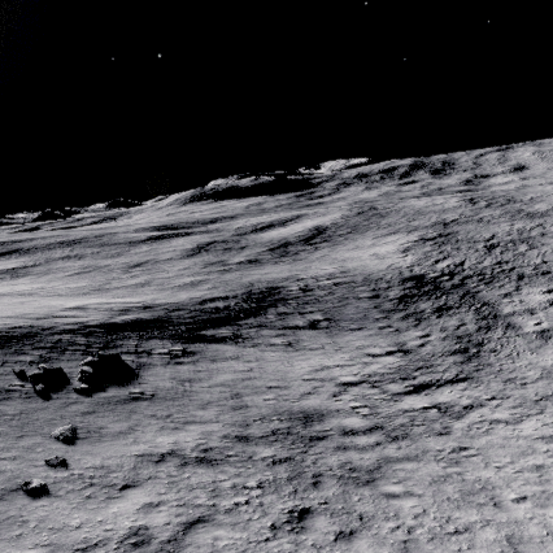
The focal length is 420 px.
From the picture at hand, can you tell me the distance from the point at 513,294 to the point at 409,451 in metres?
23.3

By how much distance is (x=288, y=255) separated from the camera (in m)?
56.1

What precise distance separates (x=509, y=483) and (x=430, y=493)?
2.35m

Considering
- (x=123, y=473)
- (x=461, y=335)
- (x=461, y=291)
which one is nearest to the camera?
(x=123, y=473)

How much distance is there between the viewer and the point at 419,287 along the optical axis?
35.7 m

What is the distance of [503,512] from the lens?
10.3m

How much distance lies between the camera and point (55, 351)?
1985 cm

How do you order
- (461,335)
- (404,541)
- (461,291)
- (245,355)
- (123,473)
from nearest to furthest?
(404,541)
(123,473)
(245,355)
(461,335)
(461,291)

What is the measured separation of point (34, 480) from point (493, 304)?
96.4 ft

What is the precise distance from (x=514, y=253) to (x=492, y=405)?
99.4 feet

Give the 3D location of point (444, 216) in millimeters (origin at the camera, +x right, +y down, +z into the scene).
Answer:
(26232, -9722, 67346)

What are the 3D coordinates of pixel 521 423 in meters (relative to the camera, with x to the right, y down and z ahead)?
(8.30, 4.98, 15.44)

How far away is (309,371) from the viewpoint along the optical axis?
20395mm

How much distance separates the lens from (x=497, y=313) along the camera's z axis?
94.1ft

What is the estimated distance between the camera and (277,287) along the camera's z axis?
125ft

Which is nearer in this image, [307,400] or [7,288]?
[307,400]

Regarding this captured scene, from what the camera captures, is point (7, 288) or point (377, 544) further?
point (7, 288)

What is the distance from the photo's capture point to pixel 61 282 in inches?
1839

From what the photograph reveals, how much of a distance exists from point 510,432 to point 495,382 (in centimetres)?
488

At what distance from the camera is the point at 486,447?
45.3ft

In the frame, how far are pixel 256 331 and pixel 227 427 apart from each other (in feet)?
41.4

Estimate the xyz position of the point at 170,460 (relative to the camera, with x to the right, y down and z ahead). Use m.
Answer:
(-2.92, 4.96, 11.54)

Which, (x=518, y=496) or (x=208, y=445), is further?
(x=208, y=445)
